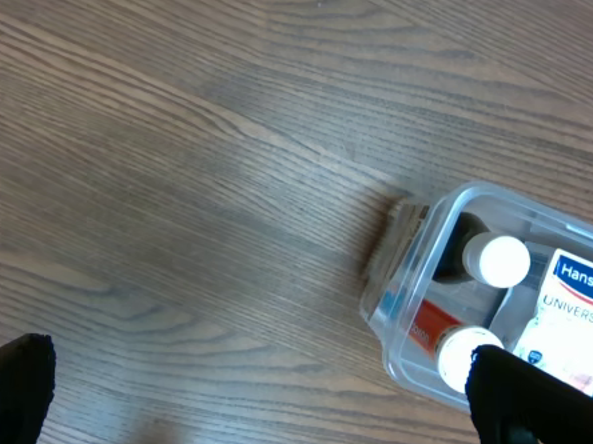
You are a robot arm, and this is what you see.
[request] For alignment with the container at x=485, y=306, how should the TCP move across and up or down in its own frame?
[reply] Right by 0.191 m / down by 0.164 m.
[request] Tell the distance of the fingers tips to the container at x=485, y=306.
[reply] 0.335 m.
